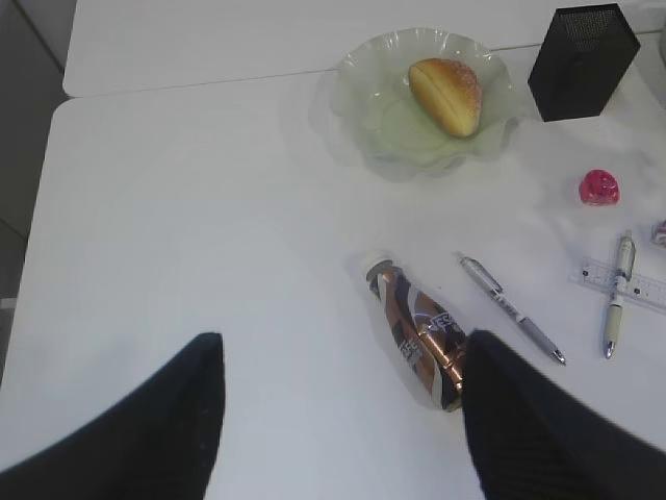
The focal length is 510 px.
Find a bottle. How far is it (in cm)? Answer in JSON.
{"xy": [431, 341], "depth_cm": 45.0}
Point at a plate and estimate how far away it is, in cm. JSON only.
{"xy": [391, 129], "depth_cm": 63.4}
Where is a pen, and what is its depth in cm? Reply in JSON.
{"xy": [475, 270], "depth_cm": 53.1}
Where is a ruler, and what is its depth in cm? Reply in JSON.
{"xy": [646, 292], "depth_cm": 51.1}
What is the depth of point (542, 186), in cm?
58.7
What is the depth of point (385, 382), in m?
0.488
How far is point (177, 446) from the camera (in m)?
0.089
